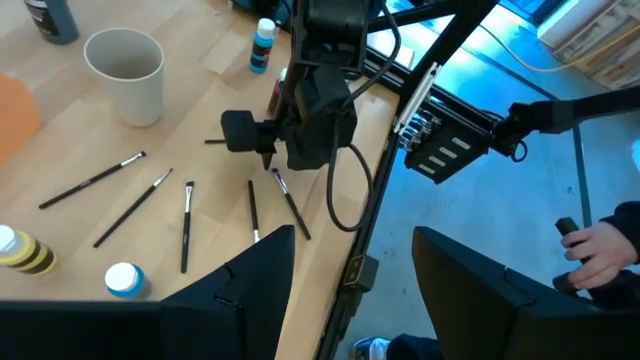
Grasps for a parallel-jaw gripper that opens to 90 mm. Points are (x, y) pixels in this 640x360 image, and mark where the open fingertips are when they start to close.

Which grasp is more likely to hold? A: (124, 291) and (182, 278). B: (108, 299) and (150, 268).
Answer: B

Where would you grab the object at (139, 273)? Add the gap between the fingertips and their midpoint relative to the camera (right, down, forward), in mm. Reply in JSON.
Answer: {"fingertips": [[106, 303], [150, 263]], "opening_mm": 54, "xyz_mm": [-206, 106, 342]}

